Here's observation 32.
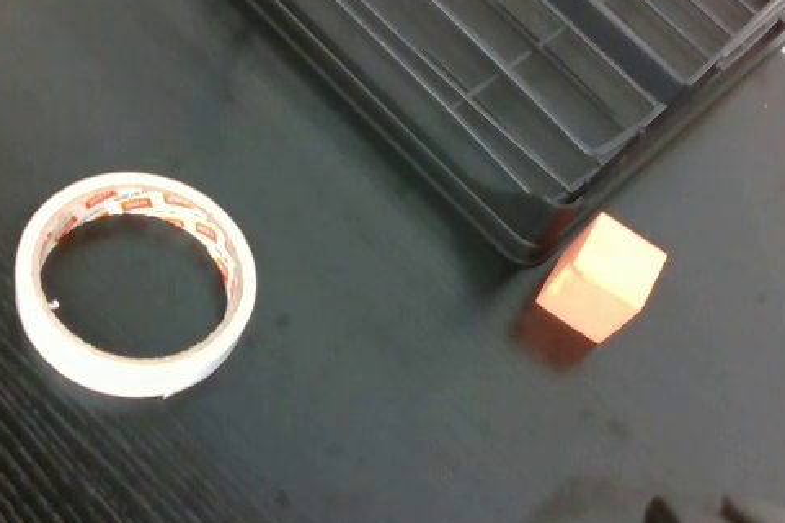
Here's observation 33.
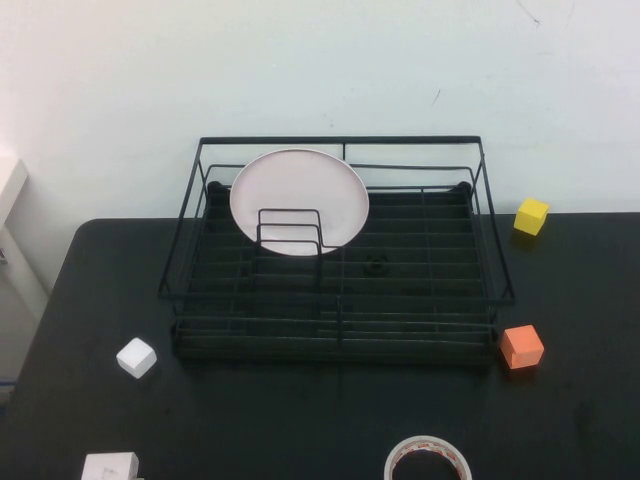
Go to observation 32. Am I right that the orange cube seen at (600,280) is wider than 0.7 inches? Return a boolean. True
